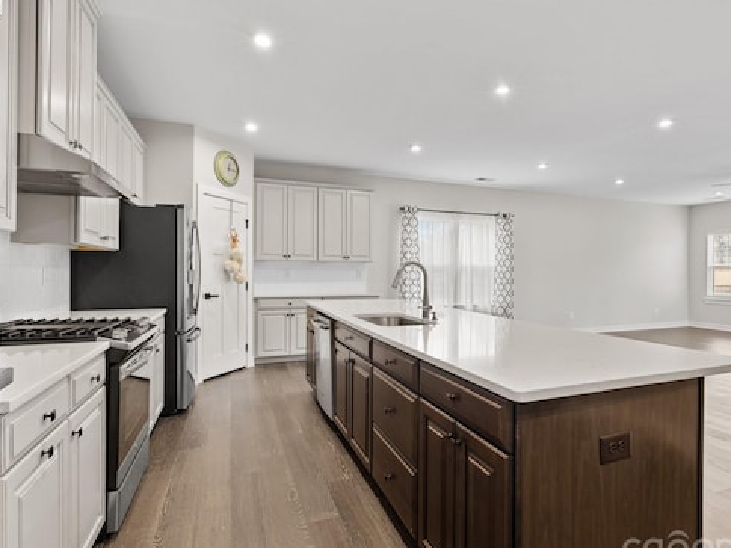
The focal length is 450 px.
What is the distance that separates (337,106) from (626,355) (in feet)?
10.8

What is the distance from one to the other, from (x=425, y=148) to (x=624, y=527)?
182 inches

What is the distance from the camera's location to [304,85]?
364cm

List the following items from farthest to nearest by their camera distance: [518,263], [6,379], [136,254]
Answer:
1. [518,263]
2. [136,254]
3. [6,379]

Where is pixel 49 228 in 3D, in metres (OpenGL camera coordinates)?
(-1.77, 0.26, -2.71)

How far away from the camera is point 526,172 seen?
21.1 feet

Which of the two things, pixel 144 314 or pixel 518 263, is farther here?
pixel 518 263

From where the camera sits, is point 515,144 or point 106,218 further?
point 515,144

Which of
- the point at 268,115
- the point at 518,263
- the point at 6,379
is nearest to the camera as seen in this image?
the point at 6,379

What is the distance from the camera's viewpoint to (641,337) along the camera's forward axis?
25.3 ft

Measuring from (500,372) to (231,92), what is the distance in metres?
3.46

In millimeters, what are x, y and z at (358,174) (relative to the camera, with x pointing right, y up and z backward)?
(-76, 1500, -6731)

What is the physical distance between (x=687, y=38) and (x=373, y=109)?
96.3 inches

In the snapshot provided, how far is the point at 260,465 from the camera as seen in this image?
283 centimetres

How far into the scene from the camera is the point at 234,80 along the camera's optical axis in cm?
363

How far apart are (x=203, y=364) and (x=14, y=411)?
3.65 m

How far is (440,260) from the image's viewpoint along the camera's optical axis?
23.8 ft

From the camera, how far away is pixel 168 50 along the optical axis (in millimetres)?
3193

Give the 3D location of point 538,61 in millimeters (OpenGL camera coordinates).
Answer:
(1219, 1496, -3022)

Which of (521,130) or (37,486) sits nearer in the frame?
(37,486)

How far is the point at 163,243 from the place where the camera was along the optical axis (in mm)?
3721

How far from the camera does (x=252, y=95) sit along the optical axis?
3921 mm

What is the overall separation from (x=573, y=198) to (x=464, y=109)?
17.4 feet
